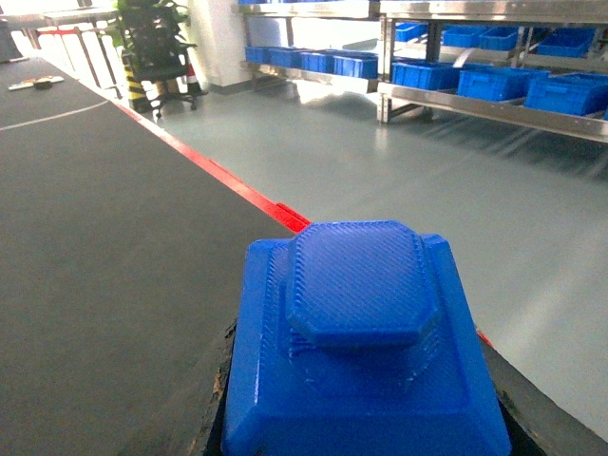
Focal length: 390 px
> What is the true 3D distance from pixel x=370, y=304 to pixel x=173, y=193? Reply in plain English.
Measured point to point, pixel x=370, y=304 and pixel x=173, y=193 are 0.724 metres apart.
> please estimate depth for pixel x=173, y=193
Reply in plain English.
Relative to the camera, pixel x=173, y=193 sits at a depth of 0.727 metres.
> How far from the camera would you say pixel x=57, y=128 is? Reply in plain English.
Pixel x=57, y=128 has a depth from the camera of 1.115 metres.
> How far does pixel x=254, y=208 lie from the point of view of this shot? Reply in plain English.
Pixel x=254, y=208 sits 0.653 metres from the camera.
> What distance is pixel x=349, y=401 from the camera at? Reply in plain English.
The depth at pixel x=349, y=401 is 0.062 metres.
